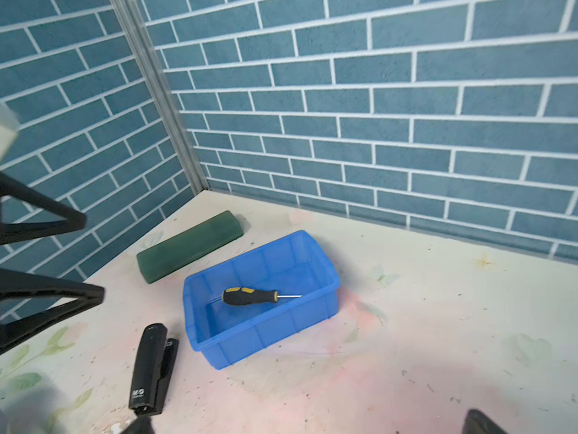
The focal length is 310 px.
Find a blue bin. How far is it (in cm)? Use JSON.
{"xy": [288, 266], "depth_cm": 50.3}
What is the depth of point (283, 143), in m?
0.62
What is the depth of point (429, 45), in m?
0.39
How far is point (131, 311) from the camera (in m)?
0.53
